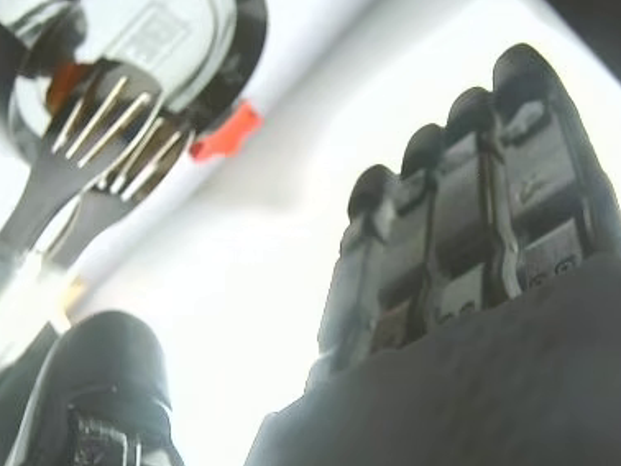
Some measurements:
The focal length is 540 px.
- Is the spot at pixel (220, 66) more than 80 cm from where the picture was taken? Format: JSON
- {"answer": false}
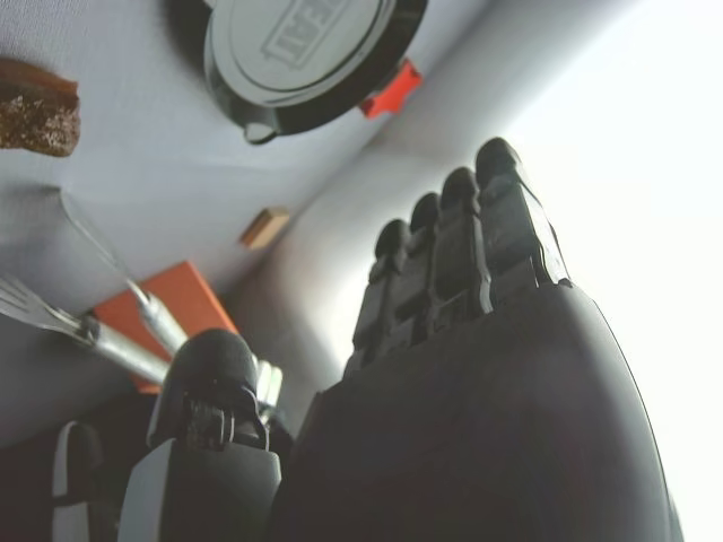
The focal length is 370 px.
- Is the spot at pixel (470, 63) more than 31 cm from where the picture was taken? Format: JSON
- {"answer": true}
